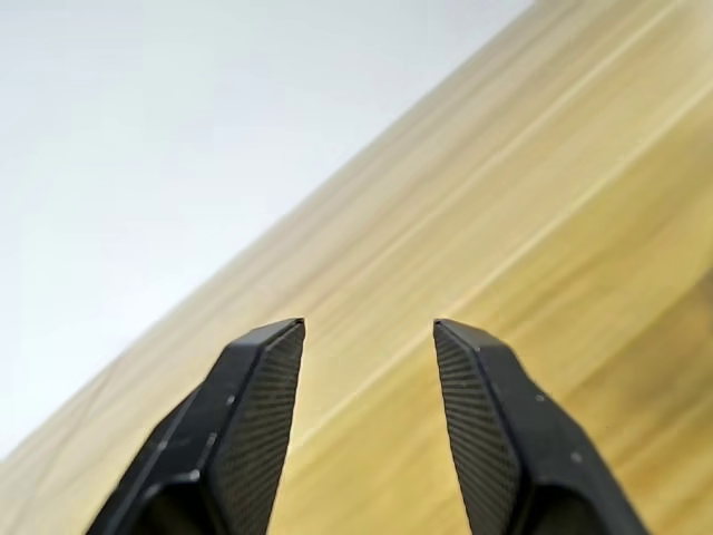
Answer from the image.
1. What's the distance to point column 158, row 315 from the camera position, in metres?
About 0.558m.
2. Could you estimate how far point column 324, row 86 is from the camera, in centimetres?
Depth: 51.8cm.
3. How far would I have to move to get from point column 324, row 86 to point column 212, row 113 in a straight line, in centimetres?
About 17.1cm apart.
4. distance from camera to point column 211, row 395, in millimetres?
The camera is 61mm from point column 211, row 395.
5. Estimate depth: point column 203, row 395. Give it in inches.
I'd estimate 2.4in.
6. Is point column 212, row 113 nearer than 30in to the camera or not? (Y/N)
Y
